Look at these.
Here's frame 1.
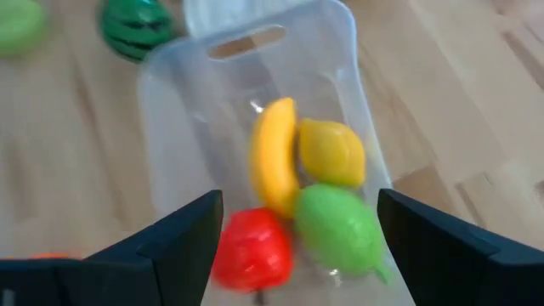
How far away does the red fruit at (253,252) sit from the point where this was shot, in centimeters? Close to 18 centimeters.
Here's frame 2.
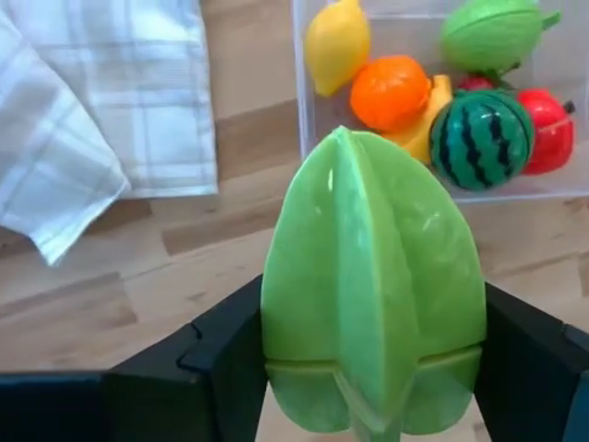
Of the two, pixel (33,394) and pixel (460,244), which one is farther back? Pixel (460,244) is the more distant one.
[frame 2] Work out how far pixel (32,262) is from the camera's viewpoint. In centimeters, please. Its depth is about 31 centimeters.
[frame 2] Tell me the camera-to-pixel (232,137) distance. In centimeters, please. The depth is 30 centimeters.
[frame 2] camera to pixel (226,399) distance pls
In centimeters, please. That's 7 centimeters.
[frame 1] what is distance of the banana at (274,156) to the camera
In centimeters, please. About 19 centimeters from the camera.
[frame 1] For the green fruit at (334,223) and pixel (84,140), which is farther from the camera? Looks like pixel (84,140).
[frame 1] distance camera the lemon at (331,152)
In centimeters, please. The depth is 19 centimeters.
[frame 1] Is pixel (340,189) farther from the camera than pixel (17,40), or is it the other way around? Pixel (17,40) sits farther back.
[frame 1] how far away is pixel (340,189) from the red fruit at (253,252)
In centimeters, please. The distance is about 7 centimeters.
